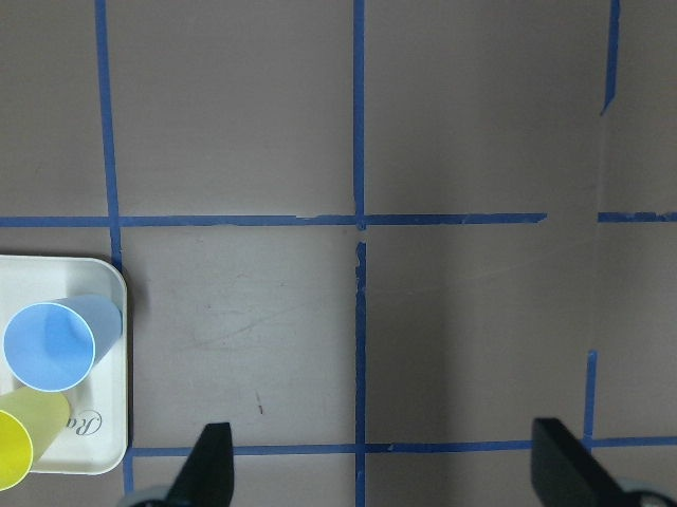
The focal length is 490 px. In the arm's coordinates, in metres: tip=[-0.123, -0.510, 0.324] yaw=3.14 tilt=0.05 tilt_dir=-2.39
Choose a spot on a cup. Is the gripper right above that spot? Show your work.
Cup: pixel (57, 338)
Going straight down, the gripper lands at: (344, 286)
Offset right in the picture ≈ -0.274 m
Offset up in the picture ≈ -0.038 m
Picture right, in the arm's axes = (cos(yaw), sin(yaw)) = (cos(3.14), sin(3.14)) = (-1.000, 0.002)
Picture up, in the arm's axes = (-sin(yaw), cos(yaw)) = (-0.002, -1.000)
Move = offset right × picture right + offset up × picture up = -0.274 × (-1.000, 0.002) + (-0.038) × (-0.002, -1.000) = (0.274, 0.037) m
Goal = tip + move = (-0.123, -0.510) + (0.274, 0.037) = (0.151, -0.473) m
Distance to move = √(0.274² + 0.037²) = 0.276 m
Lined up (within 0.02 m)? 0.276 ≥ 0.02, so no
